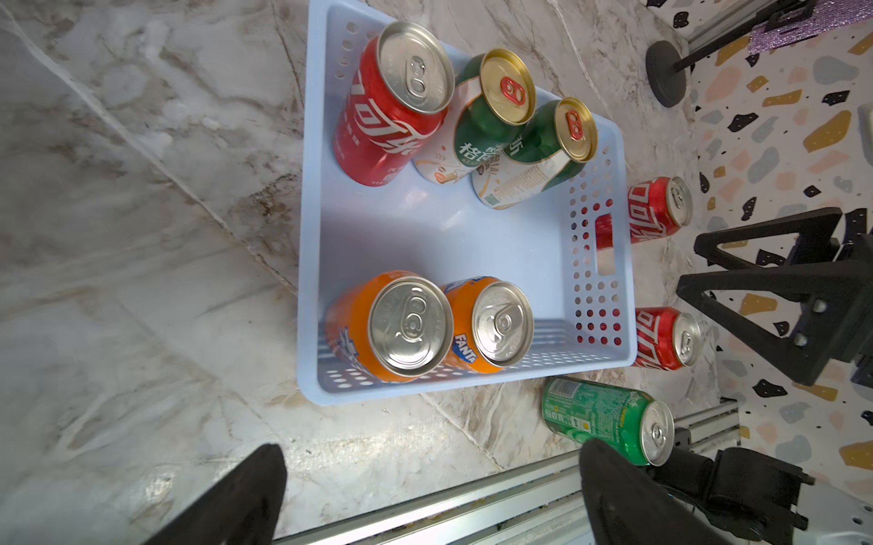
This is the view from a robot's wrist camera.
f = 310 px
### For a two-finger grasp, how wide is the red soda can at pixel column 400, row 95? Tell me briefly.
Just about 2.4 inches.

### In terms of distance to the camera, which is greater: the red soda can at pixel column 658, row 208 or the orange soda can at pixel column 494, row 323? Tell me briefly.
The red soda can lies farther out.

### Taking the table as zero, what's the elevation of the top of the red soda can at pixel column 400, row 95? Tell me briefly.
It reaches 4.5 inches.

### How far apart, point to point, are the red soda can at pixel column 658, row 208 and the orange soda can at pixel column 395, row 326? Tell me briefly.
Around 12.7 inches.

